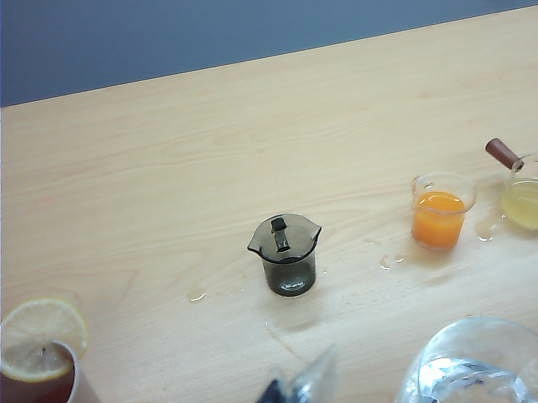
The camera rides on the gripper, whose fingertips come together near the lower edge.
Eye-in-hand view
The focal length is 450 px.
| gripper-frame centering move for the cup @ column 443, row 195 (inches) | right 5.0; down 5.1 |
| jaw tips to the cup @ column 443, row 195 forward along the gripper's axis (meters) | 0.363 |
